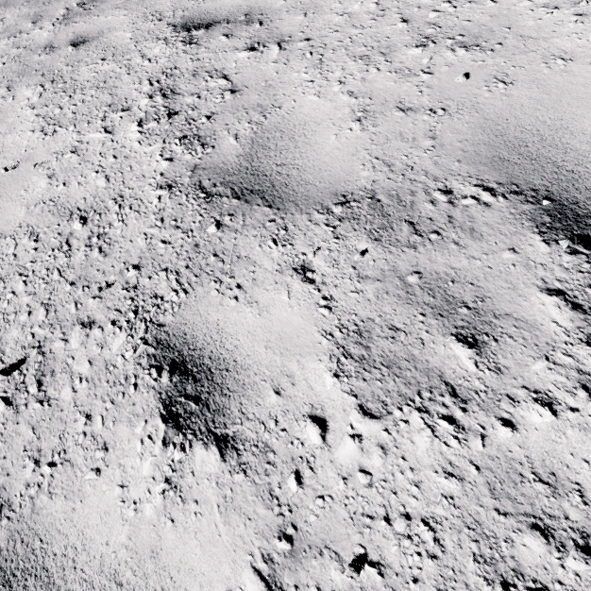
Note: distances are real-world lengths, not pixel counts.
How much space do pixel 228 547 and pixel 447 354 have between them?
111 centimetres

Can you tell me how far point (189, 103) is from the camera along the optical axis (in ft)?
7.57

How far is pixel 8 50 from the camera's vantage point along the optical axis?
3.44 m

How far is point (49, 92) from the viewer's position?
9.14ft

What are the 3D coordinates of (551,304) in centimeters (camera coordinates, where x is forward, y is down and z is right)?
(124, 4, 106)

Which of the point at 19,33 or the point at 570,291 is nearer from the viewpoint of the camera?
the point at 570,291

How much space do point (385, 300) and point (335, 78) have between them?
1699 millimetres

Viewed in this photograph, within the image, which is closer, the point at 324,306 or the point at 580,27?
the point at 324,306

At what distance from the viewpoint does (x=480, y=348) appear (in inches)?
48.2

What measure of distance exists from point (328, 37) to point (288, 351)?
2.45 metres

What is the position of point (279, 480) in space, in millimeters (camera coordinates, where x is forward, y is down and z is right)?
(1161, 712, -60)

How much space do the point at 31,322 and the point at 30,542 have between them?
1.06 metres

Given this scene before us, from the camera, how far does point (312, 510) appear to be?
1102 mm

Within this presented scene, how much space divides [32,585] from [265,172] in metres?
2.16

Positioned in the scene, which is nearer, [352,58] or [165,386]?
[165,386]

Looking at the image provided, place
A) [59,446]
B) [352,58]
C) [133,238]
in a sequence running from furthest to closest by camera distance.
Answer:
[352,58] > [133,238] > [59,446]

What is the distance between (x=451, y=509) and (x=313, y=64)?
273cm

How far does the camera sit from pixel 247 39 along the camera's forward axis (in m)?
2.53

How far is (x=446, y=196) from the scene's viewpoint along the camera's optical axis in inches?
61.0

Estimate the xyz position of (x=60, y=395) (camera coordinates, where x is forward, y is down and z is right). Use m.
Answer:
(1.48, 0.49, -1.14)

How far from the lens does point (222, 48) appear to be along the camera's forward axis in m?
2.55

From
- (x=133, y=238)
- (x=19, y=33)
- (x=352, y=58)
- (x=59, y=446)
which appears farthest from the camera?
(x=19, y=33)

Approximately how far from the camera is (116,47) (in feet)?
9.64
